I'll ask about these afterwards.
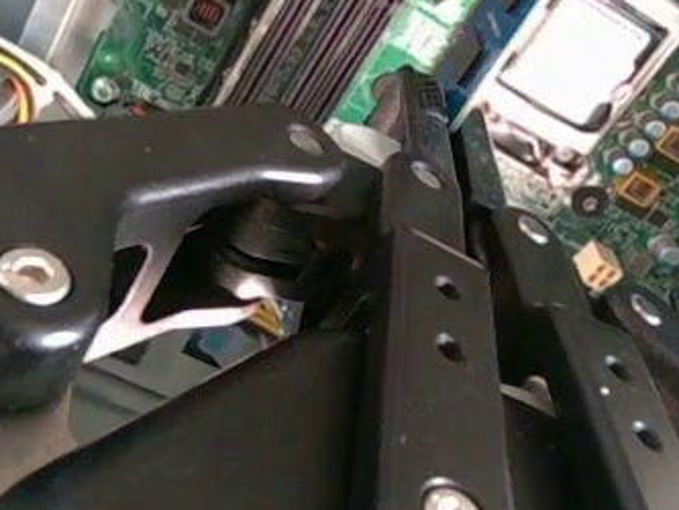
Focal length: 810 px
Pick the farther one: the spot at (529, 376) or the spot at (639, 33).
The spot at (639, 33)
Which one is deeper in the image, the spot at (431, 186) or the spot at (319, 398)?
The spot at (431, 186)
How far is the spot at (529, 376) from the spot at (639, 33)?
About 151 millimeters
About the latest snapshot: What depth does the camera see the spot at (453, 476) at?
About 72 millimeters
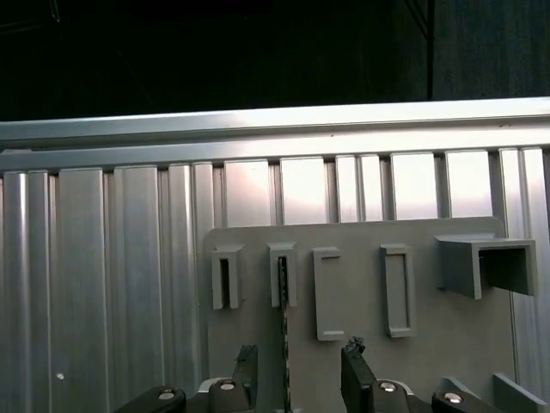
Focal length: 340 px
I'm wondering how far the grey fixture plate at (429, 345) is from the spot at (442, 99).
About 1002 millimeters
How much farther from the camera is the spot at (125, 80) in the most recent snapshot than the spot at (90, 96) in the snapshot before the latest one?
781 millimeters
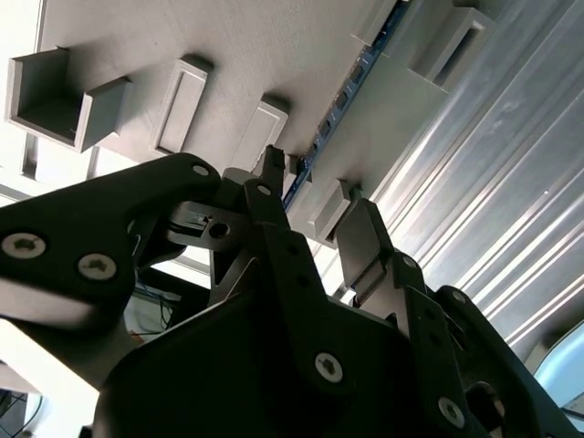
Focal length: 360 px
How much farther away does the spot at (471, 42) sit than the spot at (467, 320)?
About 54 millimeters
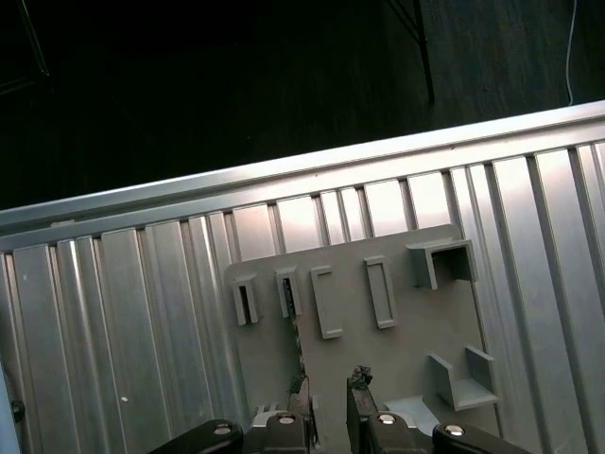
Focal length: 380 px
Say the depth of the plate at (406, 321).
About 324 millimeters
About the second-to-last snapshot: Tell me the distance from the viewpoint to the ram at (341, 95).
About 194 millimeters
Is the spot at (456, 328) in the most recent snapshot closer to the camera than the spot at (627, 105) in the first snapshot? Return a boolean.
False
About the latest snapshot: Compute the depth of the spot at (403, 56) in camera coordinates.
About 1183 millimeters
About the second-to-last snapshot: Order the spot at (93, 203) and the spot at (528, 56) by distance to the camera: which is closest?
The spot at (93, 203)
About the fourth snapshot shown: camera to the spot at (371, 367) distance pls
About 321 millimeters
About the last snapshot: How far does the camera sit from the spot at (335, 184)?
About 336 millimeters
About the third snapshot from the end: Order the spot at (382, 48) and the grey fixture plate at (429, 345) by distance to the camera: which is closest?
The grey fixture plate at (429, 345)
